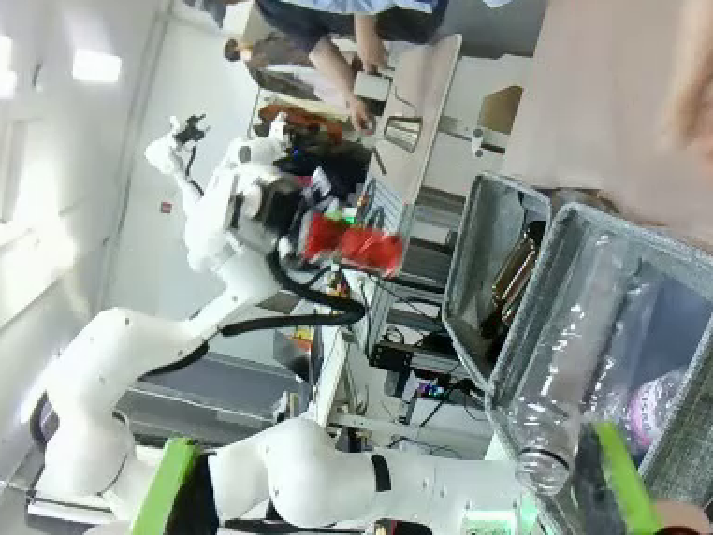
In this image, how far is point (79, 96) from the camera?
4.020 m

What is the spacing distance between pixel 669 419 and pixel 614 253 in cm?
28.2

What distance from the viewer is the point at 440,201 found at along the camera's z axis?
9.537 ft

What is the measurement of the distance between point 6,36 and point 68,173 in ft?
4.034

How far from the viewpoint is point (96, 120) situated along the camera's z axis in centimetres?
432.2

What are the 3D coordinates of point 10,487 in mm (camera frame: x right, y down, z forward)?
(-2134, 1350, 3668)

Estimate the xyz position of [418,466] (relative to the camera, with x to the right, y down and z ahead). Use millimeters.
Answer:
(94, 308, 1018)

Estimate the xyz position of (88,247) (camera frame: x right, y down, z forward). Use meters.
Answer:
(-1.932, -0.140, 4.658)

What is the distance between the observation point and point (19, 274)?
12.062 feet

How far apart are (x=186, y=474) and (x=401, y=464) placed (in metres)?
0.940

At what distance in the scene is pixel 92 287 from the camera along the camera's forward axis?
4864 mm

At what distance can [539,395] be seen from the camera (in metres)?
0.662

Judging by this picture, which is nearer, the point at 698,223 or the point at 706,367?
the point at 706,367

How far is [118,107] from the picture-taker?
15.273 feet

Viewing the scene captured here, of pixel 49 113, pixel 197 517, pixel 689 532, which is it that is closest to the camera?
pixel 689 532

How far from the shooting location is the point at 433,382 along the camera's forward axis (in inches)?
103.09

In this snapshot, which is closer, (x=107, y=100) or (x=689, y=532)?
(x=689, y=532)

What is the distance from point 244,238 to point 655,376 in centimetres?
57.8

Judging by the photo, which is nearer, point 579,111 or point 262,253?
point 579,111

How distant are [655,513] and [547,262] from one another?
551 millimetres

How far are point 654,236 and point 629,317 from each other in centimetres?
17.4

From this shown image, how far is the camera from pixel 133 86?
4.891 m

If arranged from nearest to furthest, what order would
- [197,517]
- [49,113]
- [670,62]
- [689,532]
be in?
[689,532] < [197,517] < [670,62] < [49,113]
